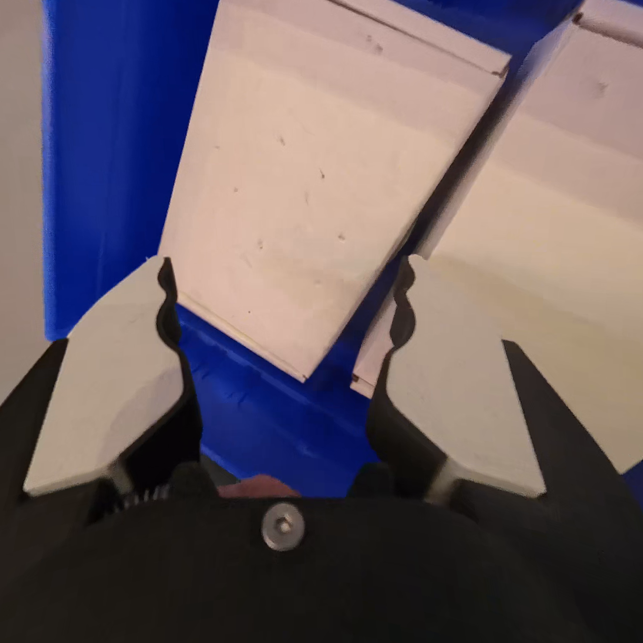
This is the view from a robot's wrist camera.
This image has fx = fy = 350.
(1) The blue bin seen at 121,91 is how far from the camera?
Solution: The camera is 12.6 cm from the blue bin seen at 121,91.
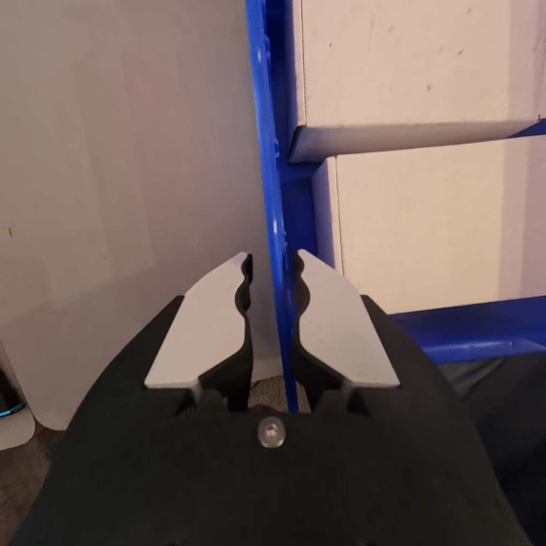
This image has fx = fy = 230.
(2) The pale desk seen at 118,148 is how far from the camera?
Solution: The camera is 18.4 cm from the pale desk seen at 118,148.
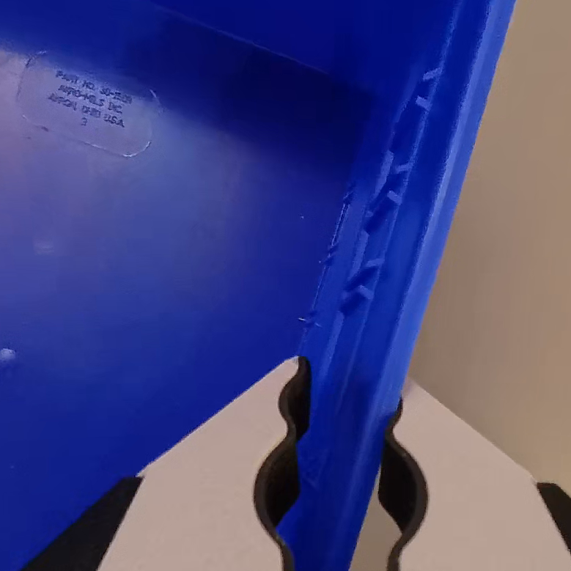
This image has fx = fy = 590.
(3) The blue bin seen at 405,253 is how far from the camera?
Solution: The camera is 12.6 cm from the blue bin seen at 405,253.
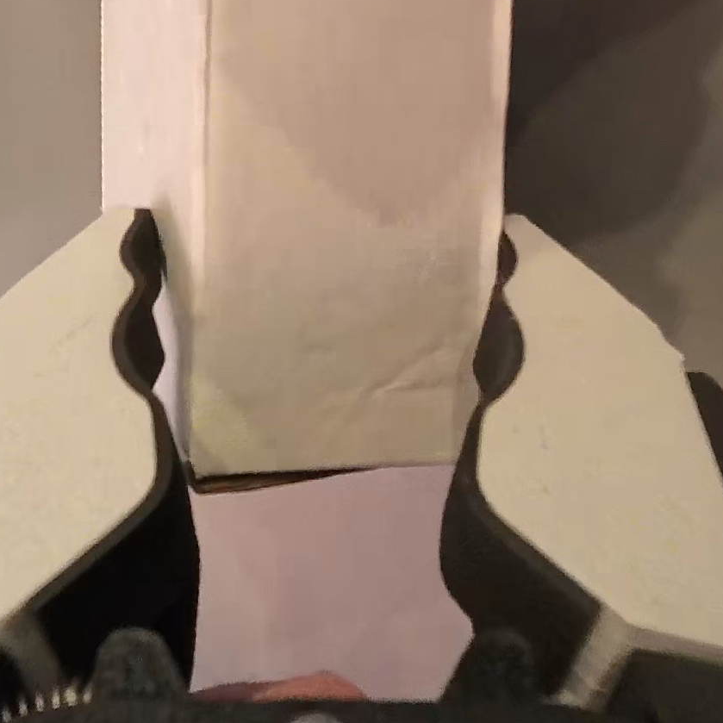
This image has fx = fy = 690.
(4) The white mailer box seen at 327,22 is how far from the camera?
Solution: The camera is 9.9 cm from the white mailer box seen at 327,22.
